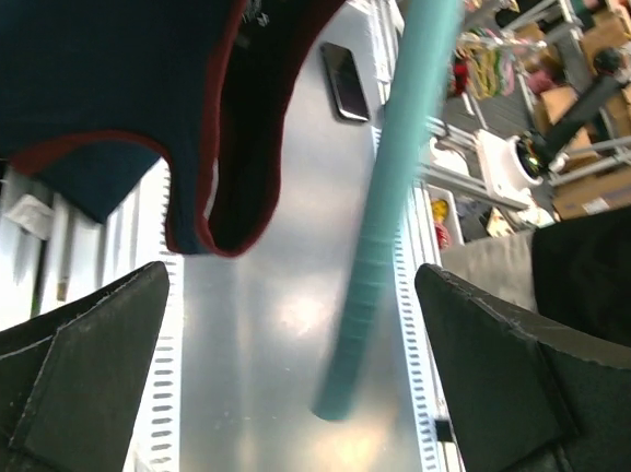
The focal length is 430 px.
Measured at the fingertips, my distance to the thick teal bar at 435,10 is 0.09 m.
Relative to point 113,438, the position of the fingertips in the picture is higher.
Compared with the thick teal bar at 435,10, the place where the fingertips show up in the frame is lower.
